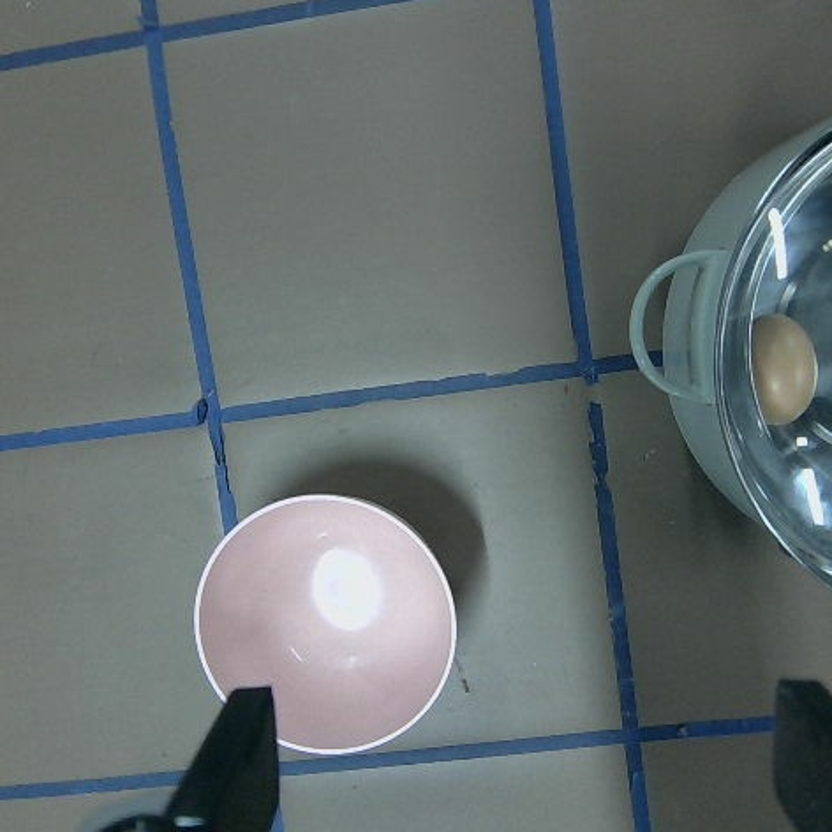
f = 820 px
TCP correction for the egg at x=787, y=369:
right: 6.1 in, up: 2.0 in
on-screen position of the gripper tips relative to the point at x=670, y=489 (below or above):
below
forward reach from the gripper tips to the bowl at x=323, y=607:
13.8 in
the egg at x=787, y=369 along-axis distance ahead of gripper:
10.6 in
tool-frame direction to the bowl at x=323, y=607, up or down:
down
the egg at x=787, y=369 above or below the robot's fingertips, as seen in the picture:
above
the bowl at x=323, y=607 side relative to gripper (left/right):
left
